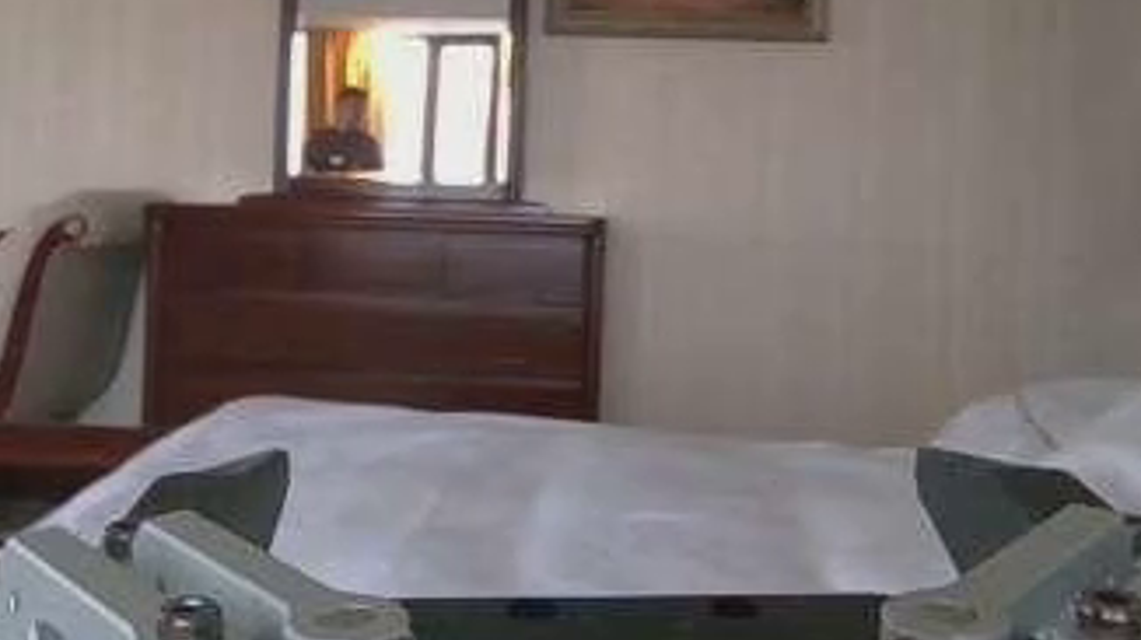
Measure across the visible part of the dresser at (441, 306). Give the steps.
Actual size ~ 114.2 cm
Edge pixels: (148, 316), (600, 302)
Size in the image = sqrt((600 - 148)**2 + (316 - 302)**2) = 452 px
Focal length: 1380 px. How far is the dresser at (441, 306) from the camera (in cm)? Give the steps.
Distance = focal length * actual size / size in the image = 1380 * 114.2 / 452 = 348.7 cm
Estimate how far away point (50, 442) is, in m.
1.959
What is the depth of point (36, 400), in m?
3.364
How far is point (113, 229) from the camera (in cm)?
335.0
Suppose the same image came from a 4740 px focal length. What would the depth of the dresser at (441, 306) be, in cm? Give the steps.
Distance = focal length * actual size / size in the image = 4740 * 114.2 / 452 = 1197.6 cm
